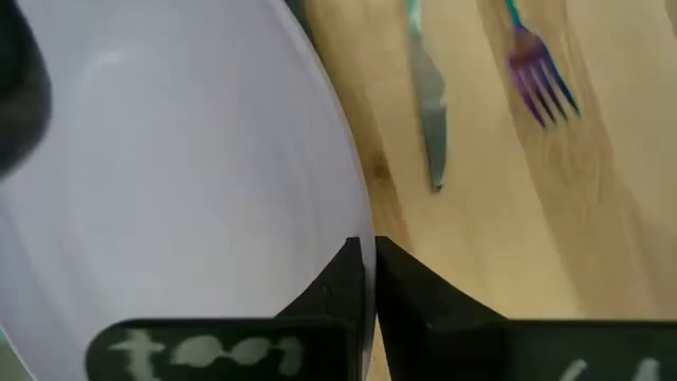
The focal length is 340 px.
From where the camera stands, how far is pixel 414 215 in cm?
25.0

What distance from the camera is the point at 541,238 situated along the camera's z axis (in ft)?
0.733

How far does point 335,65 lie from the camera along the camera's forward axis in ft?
0.854

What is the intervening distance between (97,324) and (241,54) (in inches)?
6.79

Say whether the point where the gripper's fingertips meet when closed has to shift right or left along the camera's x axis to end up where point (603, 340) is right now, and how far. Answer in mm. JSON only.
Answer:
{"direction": "right", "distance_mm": 18}

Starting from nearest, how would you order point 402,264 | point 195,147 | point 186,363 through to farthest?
point 186,363 < point 402,264 < point 195,147

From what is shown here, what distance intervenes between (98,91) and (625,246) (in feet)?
1.008

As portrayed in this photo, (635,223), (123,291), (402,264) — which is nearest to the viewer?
(402,264)

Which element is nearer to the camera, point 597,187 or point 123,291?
point 123,291

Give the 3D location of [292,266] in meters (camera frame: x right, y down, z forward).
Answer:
(-0.020, 0.030, 0.144)

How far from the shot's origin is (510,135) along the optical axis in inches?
8.84

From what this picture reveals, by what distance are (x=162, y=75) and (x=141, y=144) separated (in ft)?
0.116

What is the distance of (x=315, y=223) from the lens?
0.134m

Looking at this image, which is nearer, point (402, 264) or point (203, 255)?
point (402, 264)

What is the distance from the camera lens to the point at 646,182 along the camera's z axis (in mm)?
202

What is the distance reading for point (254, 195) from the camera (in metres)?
0.149

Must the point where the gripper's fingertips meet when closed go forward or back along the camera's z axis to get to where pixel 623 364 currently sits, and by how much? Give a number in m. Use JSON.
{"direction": "back", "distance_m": 0.072}

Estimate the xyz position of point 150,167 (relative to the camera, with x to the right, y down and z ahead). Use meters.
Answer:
(-0.092, -0.013, 0.165)

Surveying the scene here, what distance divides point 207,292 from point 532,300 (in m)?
0.204

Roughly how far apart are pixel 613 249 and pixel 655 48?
120 millimetres

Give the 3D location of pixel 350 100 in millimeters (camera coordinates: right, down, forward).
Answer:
(8, -71, 259)

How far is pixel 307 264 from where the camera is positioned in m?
0.139

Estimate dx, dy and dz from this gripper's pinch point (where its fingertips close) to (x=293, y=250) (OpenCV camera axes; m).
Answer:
(-0.030, 0.004, 0.033)

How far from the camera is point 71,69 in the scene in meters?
0.166

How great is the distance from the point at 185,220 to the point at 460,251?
0.587ft

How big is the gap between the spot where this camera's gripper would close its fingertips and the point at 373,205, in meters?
0.151
